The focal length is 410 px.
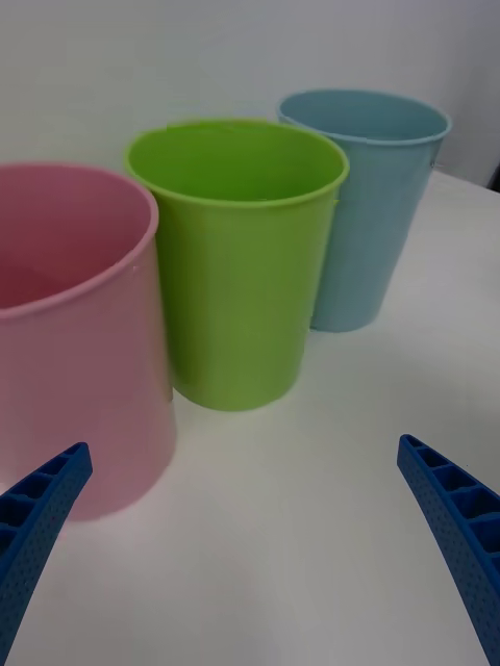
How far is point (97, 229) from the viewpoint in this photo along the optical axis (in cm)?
29.7

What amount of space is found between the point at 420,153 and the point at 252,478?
0.316m

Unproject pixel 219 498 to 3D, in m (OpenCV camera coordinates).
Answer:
(-0.024, 0.137, 0.341)

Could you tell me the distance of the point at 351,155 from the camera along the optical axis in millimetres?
343

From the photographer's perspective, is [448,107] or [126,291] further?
[448,107]

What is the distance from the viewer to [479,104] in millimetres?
942

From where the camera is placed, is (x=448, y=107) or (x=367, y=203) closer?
(x=367, y=203)

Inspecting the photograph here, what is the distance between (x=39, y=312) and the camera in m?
0.179

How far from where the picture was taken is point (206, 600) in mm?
285

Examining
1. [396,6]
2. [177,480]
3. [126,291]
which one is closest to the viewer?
[126,291]

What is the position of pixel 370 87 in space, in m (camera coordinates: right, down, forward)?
(0.190, -0.387, 0.634)

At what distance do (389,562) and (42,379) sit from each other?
27.4 centimetres

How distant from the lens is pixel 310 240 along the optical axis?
0.959ft

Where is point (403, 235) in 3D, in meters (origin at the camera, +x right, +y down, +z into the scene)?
(0.162, -0.104, 0.427)

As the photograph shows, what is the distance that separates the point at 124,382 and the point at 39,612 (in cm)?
18.3

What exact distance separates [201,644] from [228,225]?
27.5cm

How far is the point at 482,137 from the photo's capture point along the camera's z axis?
105.4 centimetres

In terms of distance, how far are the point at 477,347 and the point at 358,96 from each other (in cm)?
31.3

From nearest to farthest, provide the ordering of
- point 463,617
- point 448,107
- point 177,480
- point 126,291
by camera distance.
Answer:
1. point 126,291
2. point 463,617
3. point 177,480
4. point 448,107

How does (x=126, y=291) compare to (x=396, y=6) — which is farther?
(x=396, y=6)

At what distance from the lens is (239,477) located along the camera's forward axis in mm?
355

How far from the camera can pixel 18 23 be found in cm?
36.9

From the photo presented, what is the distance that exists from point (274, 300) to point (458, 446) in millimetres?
226
